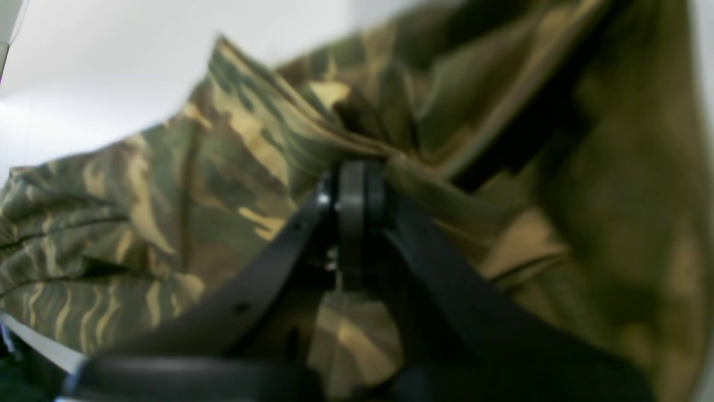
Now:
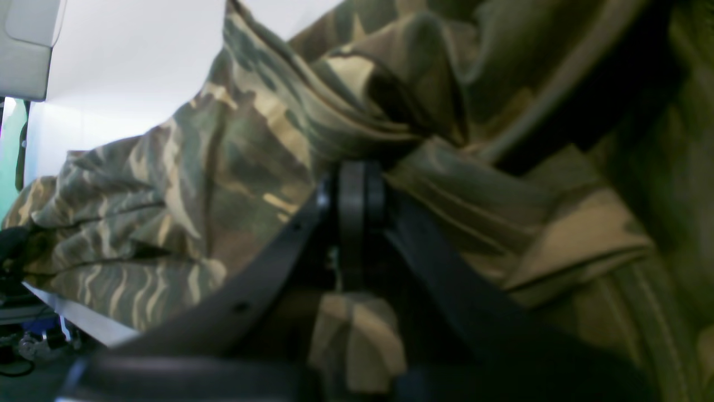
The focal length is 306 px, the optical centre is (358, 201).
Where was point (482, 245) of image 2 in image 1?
hidden
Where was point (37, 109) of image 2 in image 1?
out of view
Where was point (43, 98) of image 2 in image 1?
out of view
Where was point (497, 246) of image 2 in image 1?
hidden
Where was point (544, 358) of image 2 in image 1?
on the gripper
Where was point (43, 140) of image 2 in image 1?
out of view
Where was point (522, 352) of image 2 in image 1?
on the gripper
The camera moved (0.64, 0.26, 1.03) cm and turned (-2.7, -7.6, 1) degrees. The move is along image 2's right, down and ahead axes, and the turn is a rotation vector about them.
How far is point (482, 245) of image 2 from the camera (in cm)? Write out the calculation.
Same point in image 1: hidden, so can't triangulate
Estimated depth ≈ 9.7 cm
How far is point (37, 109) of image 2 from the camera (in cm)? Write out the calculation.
Same point in image 1: out of view, so can't triangulate
Estimated depth ≈ 57.4 cm
